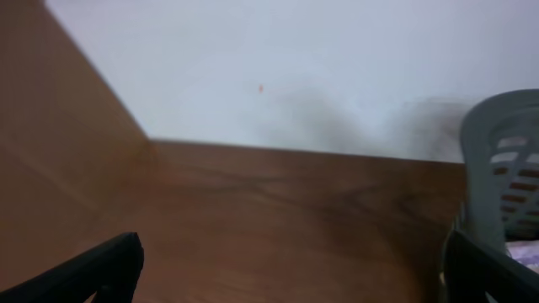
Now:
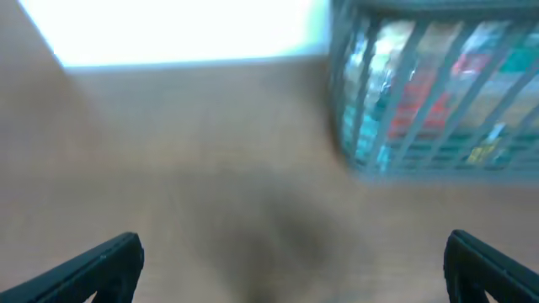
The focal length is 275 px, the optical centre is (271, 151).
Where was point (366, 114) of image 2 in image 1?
out of view
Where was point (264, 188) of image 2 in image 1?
out of view
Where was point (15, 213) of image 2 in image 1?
out of view
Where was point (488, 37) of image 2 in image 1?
out of view
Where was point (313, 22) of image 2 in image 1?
[423, 137]
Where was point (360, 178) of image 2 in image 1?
out of view
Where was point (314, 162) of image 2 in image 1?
out of view
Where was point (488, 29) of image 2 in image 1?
out of view
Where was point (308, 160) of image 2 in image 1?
out of view
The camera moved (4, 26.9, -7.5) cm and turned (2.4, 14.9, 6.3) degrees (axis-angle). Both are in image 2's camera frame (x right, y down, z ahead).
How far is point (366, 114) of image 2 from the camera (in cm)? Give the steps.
Match in image 1: out of view, so can't triangulate
Depth ≈ 30.7 cm
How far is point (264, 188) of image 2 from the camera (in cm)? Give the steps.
Match in image 1: out of view, so can't triangulate
Depth ≈ 41.1 cm
